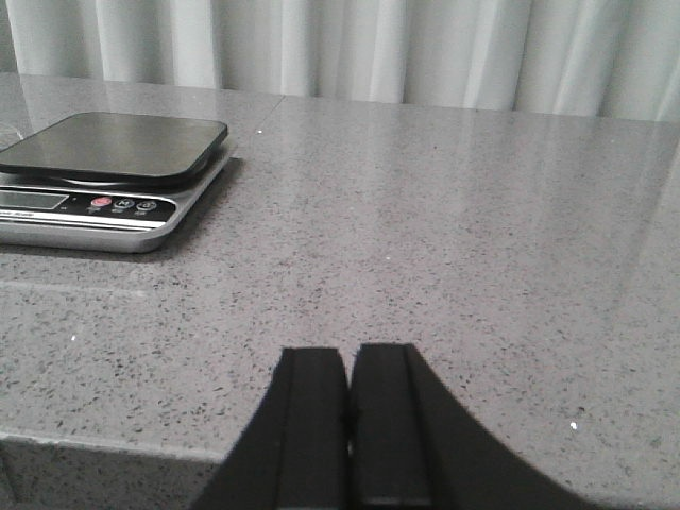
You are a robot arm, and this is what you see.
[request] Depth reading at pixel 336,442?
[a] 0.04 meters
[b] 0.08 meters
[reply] b
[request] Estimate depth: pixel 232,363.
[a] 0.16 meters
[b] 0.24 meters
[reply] b
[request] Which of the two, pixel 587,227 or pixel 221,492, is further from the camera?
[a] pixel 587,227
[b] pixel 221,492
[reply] a
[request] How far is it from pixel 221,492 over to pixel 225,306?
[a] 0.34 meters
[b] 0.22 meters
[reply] b
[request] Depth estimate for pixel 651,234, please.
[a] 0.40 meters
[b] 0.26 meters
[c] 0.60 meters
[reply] a
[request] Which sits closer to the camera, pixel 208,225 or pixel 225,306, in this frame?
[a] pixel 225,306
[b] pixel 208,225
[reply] a
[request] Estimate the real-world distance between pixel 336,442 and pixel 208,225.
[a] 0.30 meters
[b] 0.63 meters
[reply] a
